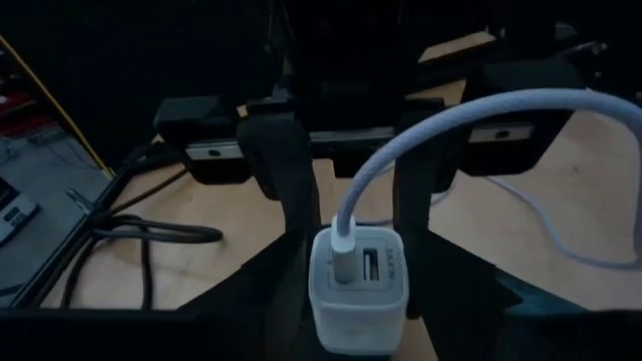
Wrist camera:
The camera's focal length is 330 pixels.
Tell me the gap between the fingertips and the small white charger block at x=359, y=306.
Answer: 2.1 centimeters
